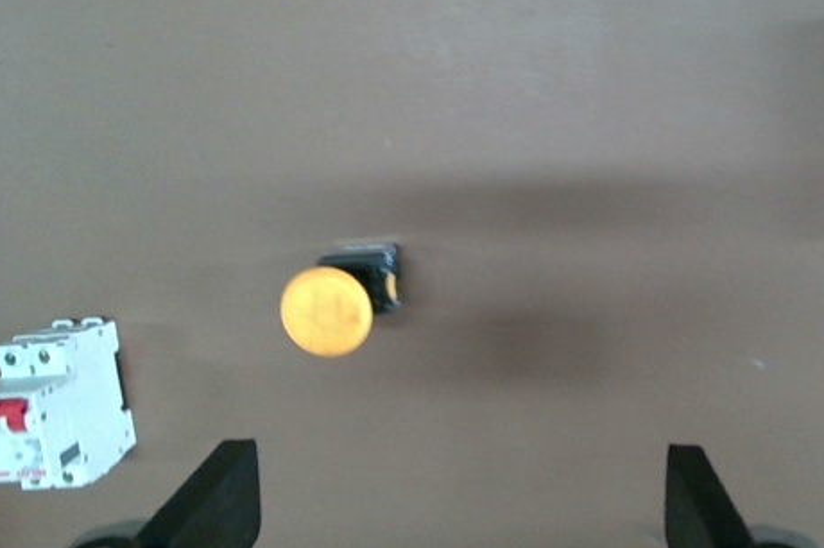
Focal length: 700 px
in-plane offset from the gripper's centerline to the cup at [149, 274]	No cup in this image
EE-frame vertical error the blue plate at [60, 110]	Not in this picture
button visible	Yes
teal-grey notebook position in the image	Not in frame
